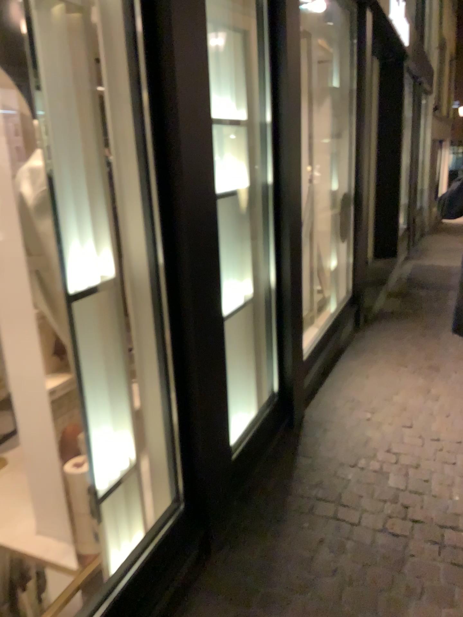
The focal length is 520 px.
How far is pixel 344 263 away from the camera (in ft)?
15.0

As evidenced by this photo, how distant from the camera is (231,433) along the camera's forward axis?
246cm

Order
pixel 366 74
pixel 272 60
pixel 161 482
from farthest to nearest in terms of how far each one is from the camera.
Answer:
1. pixel 366 74
2. pixel 272 60
3. pixel 161 482

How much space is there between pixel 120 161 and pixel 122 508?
139cm

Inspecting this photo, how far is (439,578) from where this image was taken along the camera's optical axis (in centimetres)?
177

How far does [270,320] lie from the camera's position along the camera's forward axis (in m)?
2.65

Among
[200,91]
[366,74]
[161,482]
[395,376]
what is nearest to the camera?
[200,91]

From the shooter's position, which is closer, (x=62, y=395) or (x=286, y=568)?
(x=286, y=568)

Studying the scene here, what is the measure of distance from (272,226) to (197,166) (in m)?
0.98

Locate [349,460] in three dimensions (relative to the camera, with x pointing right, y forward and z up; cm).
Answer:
(58, 251, -77)

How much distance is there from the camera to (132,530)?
2062 millimetres

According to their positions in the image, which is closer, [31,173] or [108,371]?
[108,371]

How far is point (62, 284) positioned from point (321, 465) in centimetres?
154

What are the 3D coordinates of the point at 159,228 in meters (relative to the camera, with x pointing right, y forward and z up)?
(-0.21, 1.56, 0.22)

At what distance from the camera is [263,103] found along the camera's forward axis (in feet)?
7.69

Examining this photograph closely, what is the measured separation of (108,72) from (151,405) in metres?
1.07

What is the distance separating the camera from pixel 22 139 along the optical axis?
1.82 meters

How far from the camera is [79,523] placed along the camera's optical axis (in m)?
2.19

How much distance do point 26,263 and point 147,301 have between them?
2.14ft

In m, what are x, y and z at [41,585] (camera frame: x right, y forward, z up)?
(-0.68, 1.85, -1.01)

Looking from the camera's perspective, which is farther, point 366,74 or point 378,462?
point 366,74

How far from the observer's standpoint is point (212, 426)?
182cm

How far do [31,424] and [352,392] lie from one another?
1.99 meters
